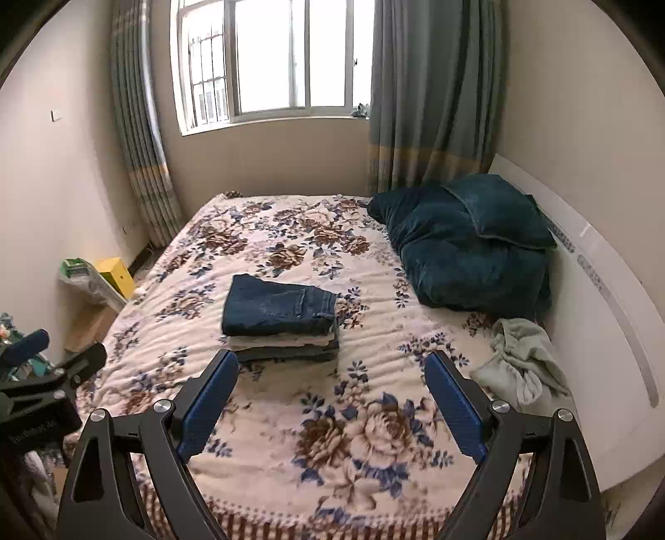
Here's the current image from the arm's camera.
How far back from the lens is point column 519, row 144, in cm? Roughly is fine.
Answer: Somewhere near 114 cm.
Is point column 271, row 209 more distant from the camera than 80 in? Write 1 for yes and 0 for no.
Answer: 0
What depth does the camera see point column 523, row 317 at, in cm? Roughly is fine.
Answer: The depth is 90 cm.
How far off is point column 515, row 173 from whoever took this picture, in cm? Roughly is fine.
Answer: Its depth is about 122 cm.
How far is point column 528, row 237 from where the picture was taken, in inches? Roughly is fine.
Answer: Looks like 36 in.
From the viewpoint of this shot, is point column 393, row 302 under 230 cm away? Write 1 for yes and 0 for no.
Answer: 1
